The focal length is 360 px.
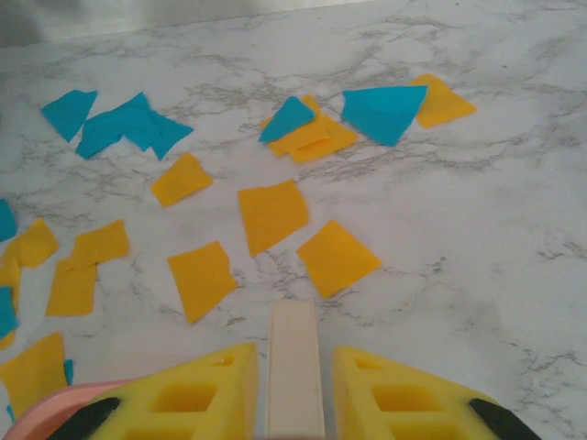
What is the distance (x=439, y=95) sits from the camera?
1.119ft

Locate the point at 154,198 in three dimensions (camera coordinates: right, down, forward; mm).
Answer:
(-128, -23, 334)

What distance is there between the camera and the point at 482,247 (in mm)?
261

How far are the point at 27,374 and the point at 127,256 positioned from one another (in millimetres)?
109

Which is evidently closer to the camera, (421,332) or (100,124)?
(421,332)

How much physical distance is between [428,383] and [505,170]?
0.274 m

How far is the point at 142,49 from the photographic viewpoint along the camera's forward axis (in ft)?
1.519

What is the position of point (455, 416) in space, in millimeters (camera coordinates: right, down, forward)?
(26, 31, 58)

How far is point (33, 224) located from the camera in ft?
1.120

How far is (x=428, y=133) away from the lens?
321mm

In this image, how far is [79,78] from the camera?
454mm

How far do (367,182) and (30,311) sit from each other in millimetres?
298

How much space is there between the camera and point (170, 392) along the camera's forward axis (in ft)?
0.228

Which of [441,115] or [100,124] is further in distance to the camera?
[100,124]

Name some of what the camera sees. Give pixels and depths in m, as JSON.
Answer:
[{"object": "white marble-pattern table", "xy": [478, 238], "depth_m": 0.265}, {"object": "pale brush handle", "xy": [293, 331], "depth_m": 0.103}]

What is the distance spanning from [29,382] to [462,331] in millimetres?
310

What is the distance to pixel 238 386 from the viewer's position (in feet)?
0.223

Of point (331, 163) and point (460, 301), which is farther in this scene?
point (331, 163)
